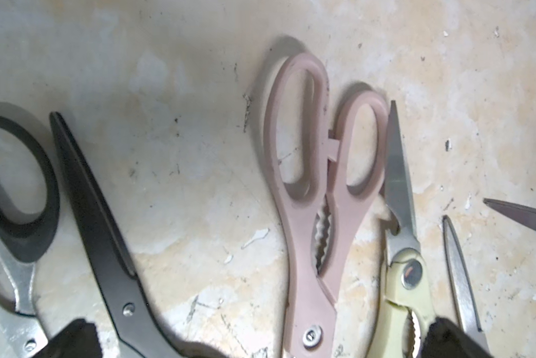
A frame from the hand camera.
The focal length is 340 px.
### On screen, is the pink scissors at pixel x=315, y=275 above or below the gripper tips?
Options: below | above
above

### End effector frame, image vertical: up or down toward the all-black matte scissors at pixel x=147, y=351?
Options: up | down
down

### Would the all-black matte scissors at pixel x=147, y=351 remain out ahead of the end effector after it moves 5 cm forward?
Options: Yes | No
No

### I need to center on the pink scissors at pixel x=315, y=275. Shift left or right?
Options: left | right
right

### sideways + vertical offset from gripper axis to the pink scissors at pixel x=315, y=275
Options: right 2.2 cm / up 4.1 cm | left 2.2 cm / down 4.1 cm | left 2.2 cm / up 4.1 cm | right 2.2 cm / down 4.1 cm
right 2.2 cm / down 4.1 cm

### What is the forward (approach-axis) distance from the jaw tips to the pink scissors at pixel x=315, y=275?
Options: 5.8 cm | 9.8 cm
5.8 cm

